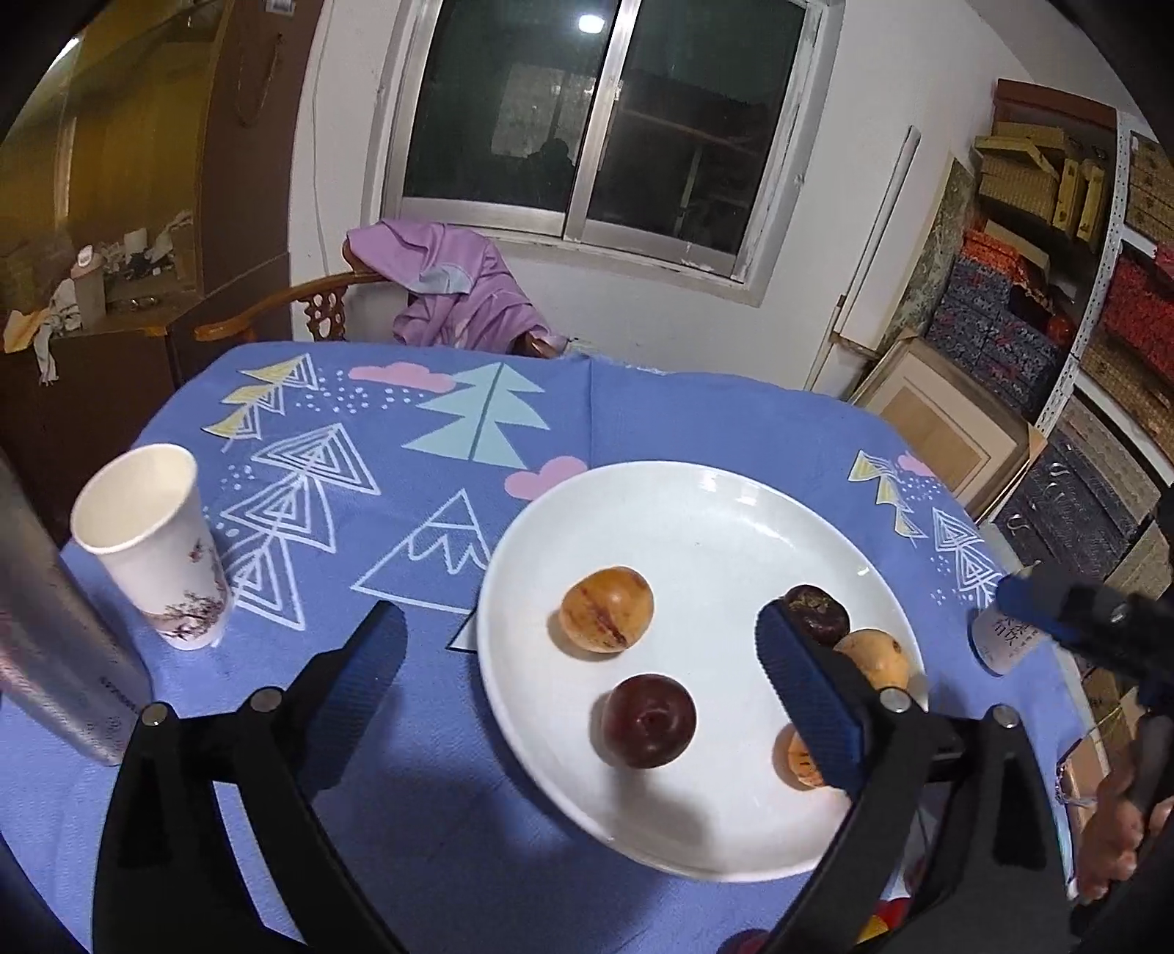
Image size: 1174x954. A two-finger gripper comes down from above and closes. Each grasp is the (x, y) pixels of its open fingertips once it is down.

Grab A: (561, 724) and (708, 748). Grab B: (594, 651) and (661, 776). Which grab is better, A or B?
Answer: A

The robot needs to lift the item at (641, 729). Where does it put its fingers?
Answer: [[581, 696], [691, 775]]

